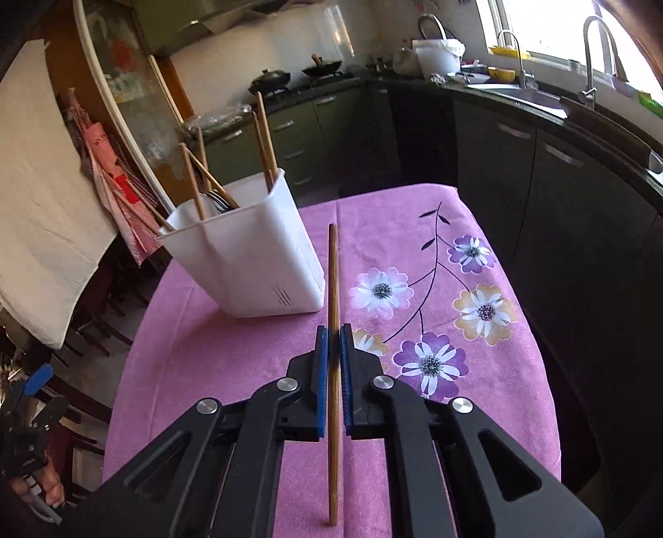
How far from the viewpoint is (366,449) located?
0.19m

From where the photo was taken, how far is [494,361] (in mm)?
201

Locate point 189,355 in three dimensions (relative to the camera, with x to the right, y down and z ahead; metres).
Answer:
(-0.200, 0.118, 0.313)

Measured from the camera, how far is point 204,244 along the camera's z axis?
0.731ft

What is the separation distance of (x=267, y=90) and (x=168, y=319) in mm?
1755

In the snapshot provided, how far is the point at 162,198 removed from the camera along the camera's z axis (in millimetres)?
1030

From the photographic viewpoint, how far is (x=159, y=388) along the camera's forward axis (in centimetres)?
28.5

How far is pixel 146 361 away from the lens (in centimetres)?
32.7

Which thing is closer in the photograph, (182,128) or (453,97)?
(453,97)

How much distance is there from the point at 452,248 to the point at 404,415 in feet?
0.96

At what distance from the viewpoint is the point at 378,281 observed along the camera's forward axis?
1.016 ft

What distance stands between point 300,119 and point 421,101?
33.27 inches

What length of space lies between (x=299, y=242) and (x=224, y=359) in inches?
7.18

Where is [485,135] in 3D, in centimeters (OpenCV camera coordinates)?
(53.6, -47.5, 66.5)

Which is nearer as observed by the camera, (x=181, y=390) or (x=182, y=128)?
(x=181, y=390)

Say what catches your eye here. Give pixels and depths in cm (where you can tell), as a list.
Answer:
- counter (442, 92): 75.2 cm
- white utensil holder (248, 265): 24.3 cm
- wooden chopstick (332, 289)

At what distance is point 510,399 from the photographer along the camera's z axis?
0.17m
